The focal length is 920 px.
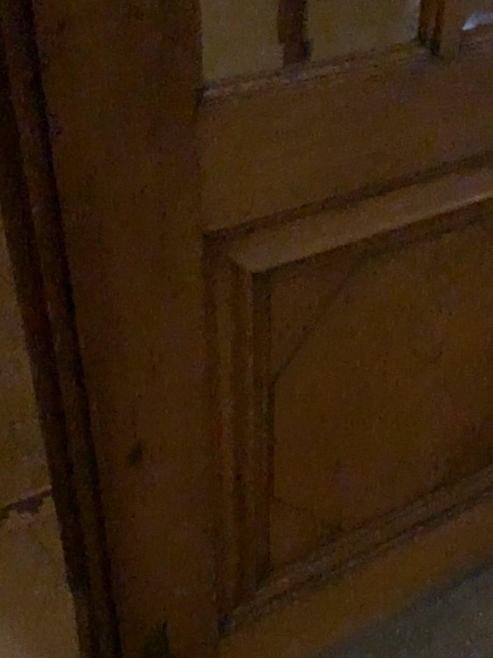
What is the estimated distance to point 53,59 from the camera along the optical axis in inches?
35.3

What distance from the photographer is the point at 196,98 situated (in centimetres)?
100

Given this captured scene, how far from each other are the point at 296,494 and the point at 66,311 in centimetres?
54

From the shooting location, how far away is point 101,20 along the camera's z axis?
898 mm

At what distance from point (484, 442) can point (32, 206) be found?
0.98m

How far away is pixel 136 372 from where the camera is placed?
1106 mm

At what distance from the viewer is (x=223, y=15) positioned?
11.6 feet

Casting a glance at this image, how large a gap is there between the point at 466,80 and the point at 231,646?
3.05ft

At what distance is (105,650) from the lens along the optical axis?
135 cm

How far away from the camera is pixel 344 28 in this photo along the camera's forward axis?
3.07 m

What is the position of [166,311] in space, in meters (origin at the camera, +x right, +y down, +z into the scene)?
(-0.09, -0.02, 1.10)

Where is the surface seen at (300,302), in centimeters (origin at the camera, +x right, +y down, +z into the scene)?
(7, -3, 123)

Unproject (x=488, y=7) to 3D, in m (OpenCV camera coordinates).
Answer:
(0.59, -0.78, 2.31)

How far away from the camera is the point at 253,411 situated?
50.0 inches

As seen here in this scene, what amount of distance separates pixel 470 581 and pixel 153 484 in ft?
2.86

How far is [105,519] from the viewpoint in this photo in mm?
1205
